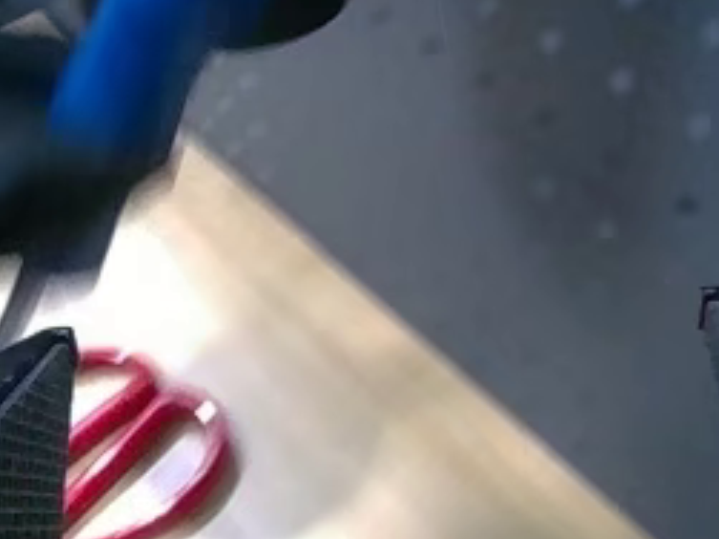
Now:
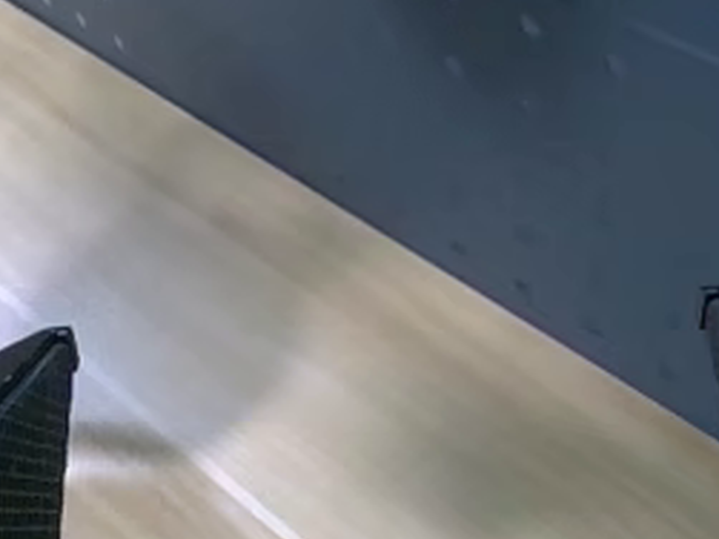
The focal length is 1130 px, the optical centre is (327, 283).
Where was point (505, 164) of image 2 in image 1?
[572, 339]
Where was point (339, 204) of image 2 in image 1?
[429, 346]
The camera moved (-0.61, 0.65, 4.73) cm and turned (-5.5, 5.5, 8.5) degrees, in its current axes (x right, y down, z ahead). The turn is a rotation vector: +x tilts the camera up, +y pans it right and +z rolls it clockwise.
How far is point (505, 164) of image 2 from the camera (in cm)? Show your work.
Match in image 1: (572, 339)
Lens distortion: small
Without the rotation = (572, 339) rotated by (5.5, -5.5, -8.5) degrees = (458, 202)
Disparity in x = 458 - 505 = -47 px
Pixels from centre = 458 - 327 = 131 px
Depth = (focal length × move right - pixels from centre × move ahead) / disparity = (1130 × (-0.61) - 131 × 4.73) / (-47) = (-689.3 - 619.63) / (-47) = -1308.93 / (-47) = 27.8 cm
